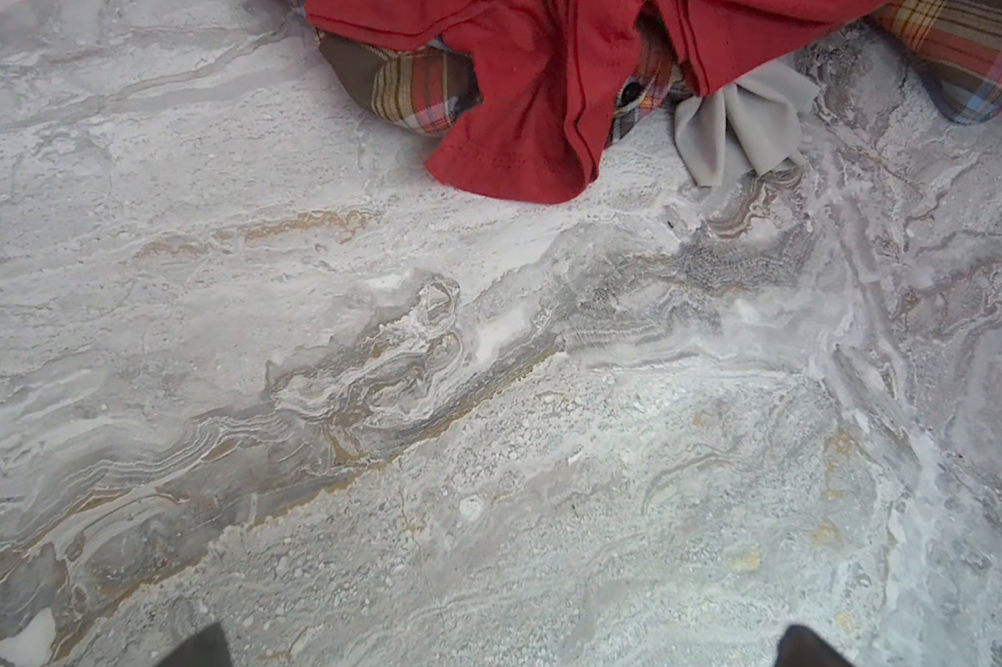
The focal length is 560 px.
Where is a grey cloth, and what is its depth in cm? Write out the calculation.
Pixel: (739, 134)
Endpoints: (683, 158), (814, 99)
Span in pixels = sqrt((814 - 683)**2 + (158 - 99)**2) = 144 px
Physical span ~ 8.8 cm
Depth = focal length * physical span / span in pixels = 560 * 8.8 / 144 = 34.2 cm
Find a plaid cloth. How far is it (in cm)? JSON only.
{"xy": [996, 19], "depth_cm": 35.7}
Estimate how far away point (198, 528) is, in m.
0.239
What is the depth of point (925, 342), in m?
0.307
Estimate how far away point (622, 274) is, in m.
0.307
